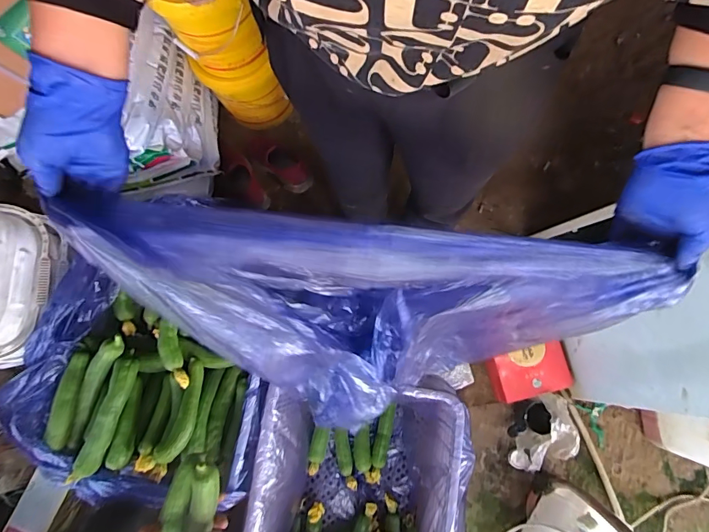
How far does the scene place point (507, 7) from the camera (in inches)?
7.86

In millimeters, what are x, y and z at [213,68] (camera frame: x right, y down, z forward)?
(-362, -514, 1118)

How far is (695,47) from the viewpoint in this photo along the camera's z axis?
0.32 m

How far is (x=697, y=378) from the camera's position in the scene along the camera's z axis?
0.64 meters

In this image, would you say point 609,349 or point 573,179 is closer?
point 609,349

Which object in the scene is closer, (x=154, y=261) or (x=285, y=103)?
(x=154, y=261)

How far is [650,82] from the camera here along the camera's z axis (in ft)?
4.10

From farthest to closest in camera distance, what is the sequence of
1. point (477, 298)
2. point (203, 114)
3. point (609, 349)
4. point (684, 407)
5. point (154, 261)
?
point (203, 114) > point (609, 349) > point (684, 407) > point (477, 298) > point (154, 261)

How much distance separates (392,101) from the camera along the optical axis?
1.509 ft

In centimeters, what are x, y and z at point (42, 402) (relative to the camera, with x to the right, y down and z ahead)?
(-60.8, 26.6, 86.2)

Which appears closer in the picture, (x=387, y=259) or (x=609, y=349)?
(x=387, y=259)

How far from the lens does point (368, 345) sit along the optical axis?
0.82m

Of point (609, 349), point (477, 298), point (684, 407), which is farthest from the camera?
point (609, 349)

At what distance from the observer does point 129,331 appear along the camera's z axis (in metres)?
0.96

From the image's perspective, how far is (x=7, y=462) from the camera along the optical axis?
0.99m

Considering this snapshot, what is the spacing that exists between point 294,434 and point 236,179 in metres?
0.74

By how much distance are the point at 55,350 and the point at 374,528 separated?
0.82 meters

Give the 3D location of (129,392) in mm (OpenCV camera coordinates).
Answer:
(-447, 252, 869)

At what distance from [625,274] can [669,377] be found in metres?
0.46

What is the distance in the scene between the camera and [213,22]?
0.99 m

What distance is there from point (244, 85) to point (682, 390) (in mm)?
1215

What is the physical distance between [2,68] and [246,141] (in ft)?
2.05

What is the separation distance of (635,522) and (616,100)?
1225mm
